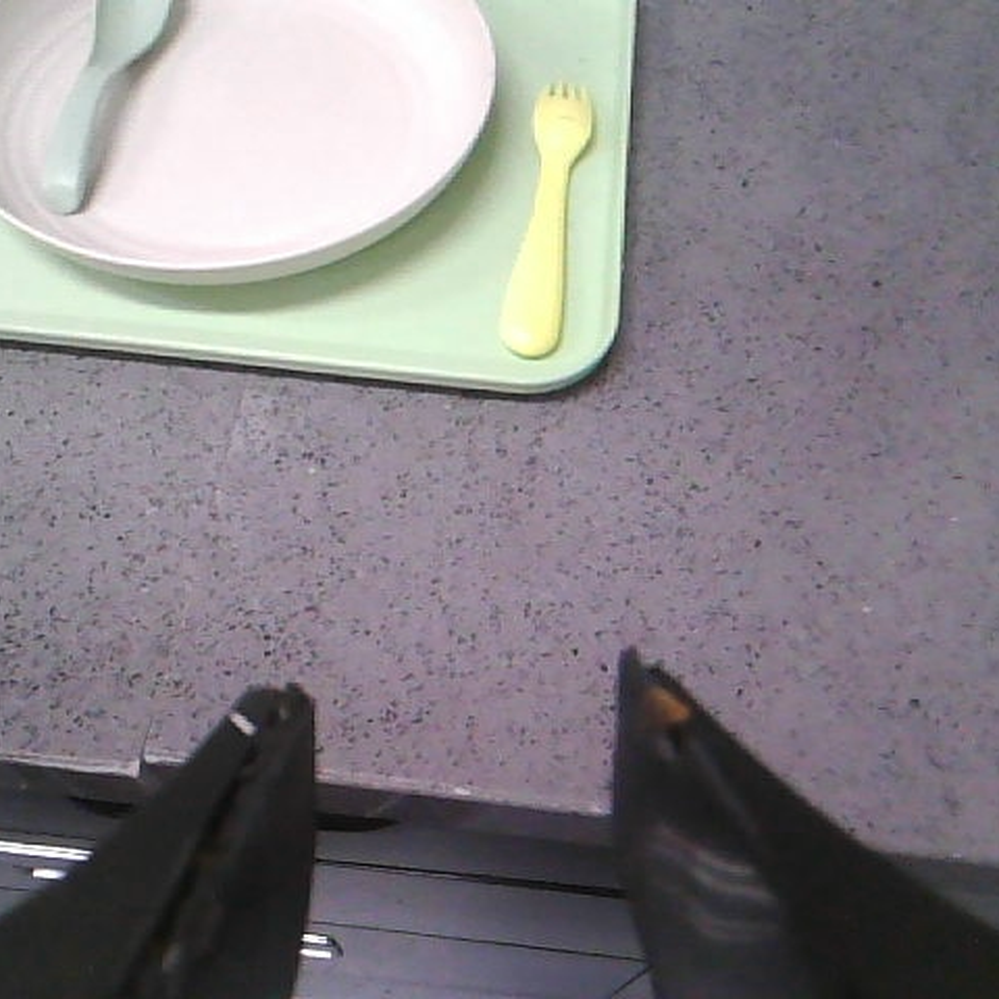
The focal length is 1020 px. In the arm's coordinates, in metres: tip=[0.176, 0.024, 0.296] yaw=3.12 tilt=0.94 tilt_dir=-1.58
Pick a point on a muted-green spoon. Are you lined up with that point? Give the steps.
Muted-green spoon: at (98, 94)
Spot straight below the gripper: (483, 984)
Error right in the picture ≈ -0.152 m
Error up in the picture ≈ 0.343 m
Picture right, in the arm's axes = (cos(yaw), sin(yaw)) = (cos(3.12), sin(3.12)) = (-1.000, 0.022)
Picture up, in the arm's axes = (-sin(yaw), cos(yaw)) = (-0.022, -1.000)
Move = error right × picture right + error up × picture up = -0.152 × (-1.000, 0.022) + 0.343 × (-0.022, -1.000) = (0.144, -0.346) m
Goal = tip + move = (0.176, 0.024) + (0.144, -0.346) = (0.320, -0.322) m
Length of the move = √(0.144² + (-0.346)²) = 0.375 m
Lined up (within 0.02 m)? 0.375 ≥ 0.02, so no
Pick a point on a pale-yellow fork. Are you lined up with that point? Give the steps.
Pale-yellow fork: at (548, 219)
Spot straight below the gripper: (483, 984)
Error right in the picture ≈ 0.035 m
Error up in the picture ≈ 0.273 m
Picture right, in the arm's axes = (cos(yaw), sin(yaw)) = (cos(3.12), sin(3.12)) = (-1.000, 0.022)
Picture up, in the arm's axes = (-sin(yaw), cos(yaw)) = (-0.022, -1.000)
Move = error right × picture right + error up × picture up = 0.035 × (-1.000, 0.022) + 0.273 × (-0.022, -1.000) = (-0.041, -0.272) m
Goal = tip + move = (0.176, 0.024) + (-0.041, -0.272) = (0.135, -0.248) m
Length of the move = √((-0.041)² + (-0.272)²) = 0.275 m
Lined up (within 0.02 m)? 0.275 ≥ 0.02, so no
